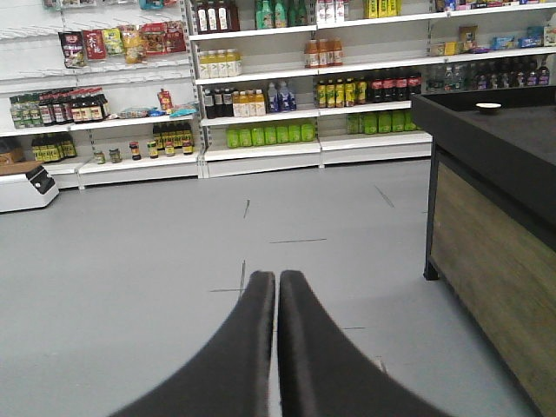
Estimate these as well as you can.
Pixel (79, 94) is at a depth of 10.7 feet.
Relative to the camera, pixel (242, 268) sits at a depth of 6.5 feet.
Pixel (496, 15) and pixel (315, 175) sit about 6.1 feet from each other.
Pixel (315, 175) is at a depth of 10.3 feet.
